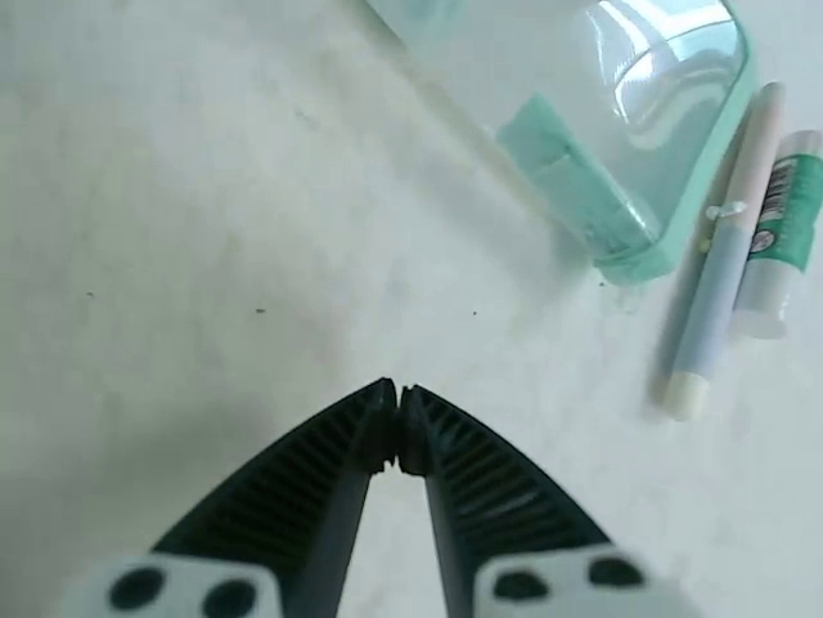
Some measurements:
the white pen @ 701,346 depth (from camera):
18.8 cm.
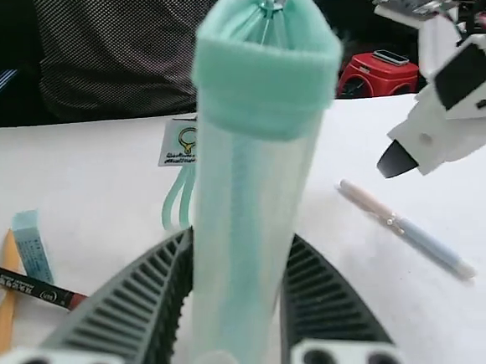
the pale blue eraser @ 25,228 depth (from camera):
24.6 cm.
